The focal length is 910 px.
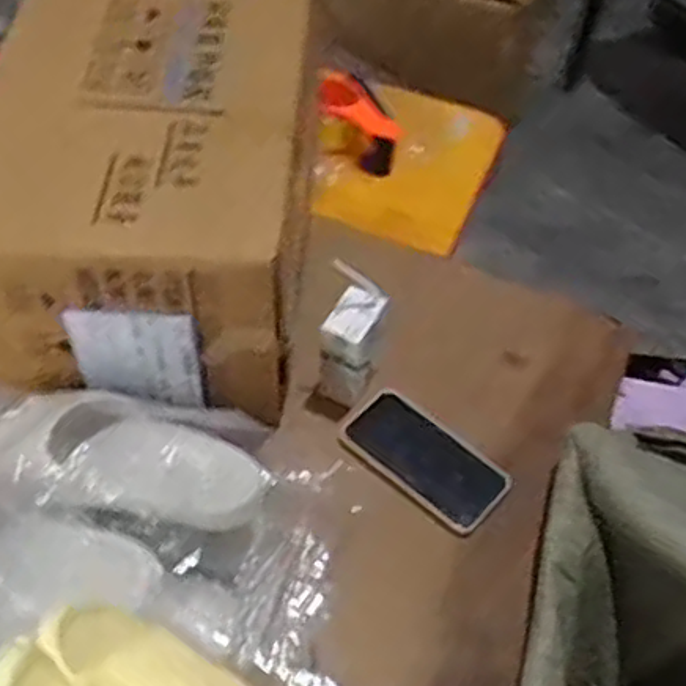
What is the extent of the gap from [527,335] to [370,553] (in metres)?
0.310

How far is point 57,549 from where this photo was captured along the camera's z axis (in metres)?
0.691

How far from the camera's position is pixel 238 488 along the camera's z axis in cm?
76.4

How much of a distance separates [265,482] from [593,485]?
0.943 feet

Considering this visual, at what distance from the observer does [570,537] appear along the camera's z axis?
30.99 inches

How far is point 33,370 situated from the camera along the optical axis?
805mm

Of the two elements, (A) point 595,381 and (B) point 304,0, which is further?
(A) point 595,381

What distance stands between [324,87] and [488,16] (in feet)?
2.540

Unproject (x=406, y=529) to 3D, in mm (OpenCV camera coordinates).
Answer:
(58, 169, 818)

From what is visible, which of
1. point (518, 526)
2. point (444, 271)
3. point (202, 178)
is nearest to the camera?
point (202, 178)

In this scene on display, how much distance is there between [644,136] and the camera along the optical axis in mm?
1932

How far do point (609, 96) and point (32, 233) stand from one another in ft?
5.365

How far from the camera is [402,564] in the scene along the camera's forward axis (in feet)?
2.630

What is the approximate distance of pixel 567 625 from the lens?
2.533ft

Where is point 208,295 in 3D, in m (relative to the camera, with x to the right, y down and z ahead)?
(-0.107, -0.038, 0.730)

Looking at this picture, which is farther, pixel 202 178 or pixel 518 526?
pixel 518 526

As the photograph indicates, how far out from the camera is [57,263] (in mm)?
714

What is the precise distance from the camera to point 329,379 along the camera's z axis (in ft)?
2.951

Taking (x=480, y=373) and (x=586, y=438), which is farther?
(x=480, y=373)

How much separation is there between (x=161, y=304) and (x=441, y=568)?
0.334m

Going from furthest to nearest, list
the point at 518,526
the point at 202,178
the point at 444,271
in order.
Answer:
the point at 444,271 → the point at 518,526 → the point at 202,178

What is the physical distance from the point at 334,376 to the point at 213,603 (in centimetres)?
26.3

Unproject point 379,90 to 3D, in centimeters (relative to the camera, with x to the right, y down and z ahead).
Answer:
(4.6, -31.5, 114.4)
